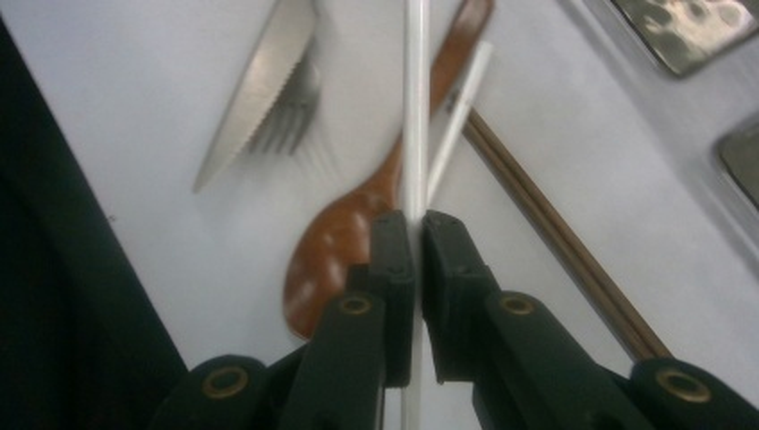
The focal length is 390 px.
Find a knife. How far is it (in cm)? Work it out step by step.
Position in the image: (290, 24)
Edge pixels: (236, 88), (272, 104)
Size in the image = sqrt((272 - 236)**2 + (104 - 88)**2) = 39 px
Physical size ~ 1.7 cm
Distance = focal length * physical size / size in the image = 390 * 1.7 / 39 = 17.0 cm
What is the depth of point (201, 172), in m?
0.15
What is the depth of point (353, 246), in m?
0.16
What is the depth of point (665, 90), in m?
0.20
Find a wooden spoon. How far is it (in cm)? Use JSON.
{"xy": [333, 246], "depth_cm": 15.8}
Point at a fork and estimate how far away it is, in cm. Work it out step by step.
Position in the image: (280, 131)
Edge pixels: (268, 151), (318, 72)
Size in the image = sqrt((318 - 268)**2 + (151 - 72)**2) = 93 px
Physical size ~ 4.5 cm
Distance = focal length * physical size / size in the image = 390 * 4.5 / 93 = 18.9 cm
